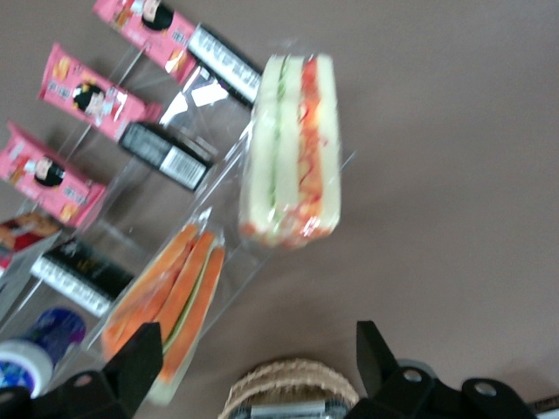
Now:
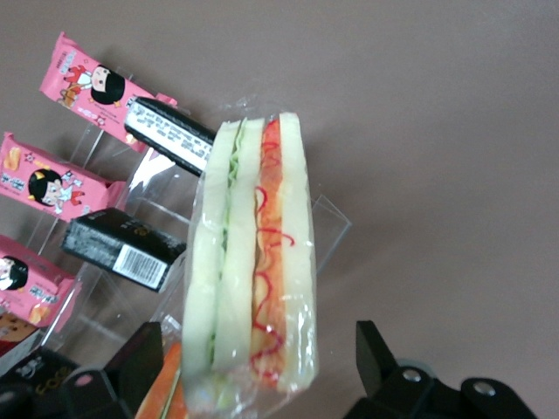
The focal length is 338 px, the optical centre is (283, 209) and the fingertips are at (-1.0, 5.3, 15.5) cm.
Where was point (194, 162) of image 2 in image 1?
[240, 87]
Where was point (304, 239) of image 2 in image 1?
[333, 142]
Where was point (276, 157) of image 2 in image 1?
[314, 85]
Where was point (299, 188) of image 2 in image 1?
[331, 108]
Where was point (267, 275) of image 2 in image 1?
[309, 159]
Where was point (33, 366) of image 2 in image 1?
[74, 247]
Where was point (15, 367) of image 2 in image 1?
[58, 247]
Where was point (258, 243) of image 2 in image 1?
[300, 142]
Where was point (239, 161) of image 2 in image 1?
[285, 85]
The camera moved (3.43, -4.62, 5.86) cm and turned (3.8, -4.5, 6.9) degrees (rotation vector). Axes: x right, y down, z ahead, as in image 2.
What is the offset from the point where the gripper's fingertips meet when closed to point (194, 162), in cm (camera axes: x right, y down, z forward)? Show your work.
Match in image 1: (240, 87)
Lens distortion: small
Without the rotation = (240, 87) rotated by (-3.8, 4.5, -6.9) degrees = (255, 117)
Shift in x = 255 - 194 = 61 px
Pixels from centre = 255 - 283 = -28 px
Depth = (focal length * move right - pixels from centre * move ahead) / shift = (338 * 3.43 - (-28) * 5.86) / 61 = (1159.34 - (-164.08)) / 61 = 1323.42 / 61 = 21.7 cm
Right of the camera = (x - centre x) * depth / focal length = (194 - 283) * 21.7 / 338 = -5.7 cm
Down from the camera = (y - centre y) * depth / focal length = (162 - 209) * 21.7 / 338 = -3.0 cm
Offset = (right, down, depth) - fingertips = (-5.7, -3.0, 21.7) - (-1.0, 5.3, 15.5) = (-4.7, -8.3, 6.2) cm
Between the fingers? no
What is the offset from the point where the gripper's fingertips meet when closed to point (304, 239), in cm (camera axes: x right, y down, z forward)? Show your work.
Match in image 1: (333, 142)
Lens distortion: small
Without the rotation = (333, 142) rotated by (-3.8, 4.5, -6.9) degrees = (353, 157)
Shift in y = 157 - 239 = -82 px
Pixels from centre = 157 - 209 = -52 px
Depth = (focal length * move down - pixels from centre * move ahead) / shift = (338 * (-4.62) - (-52) * 5.86) / (-82) = (-1561.56 - (-304.72)) / (-82) = -1256.84 / (-82) = 15.3 cm
Right of the camera = (x - centre x) * depth / focal length = (304 - 283) * 15.3 / 338 = 1.0 cm
Down from the camera = (y - centre y) * depth / focal length = (239 - 209) * 15.3 / 338 = 1.4 cm
Offset = (right, down, depth) - fingertips = (1.0, 1.4, 15.3) - (-1.0, 5.3, 15.5) = (2.0, -3.9, -0.2) cm
Between the fingers? no
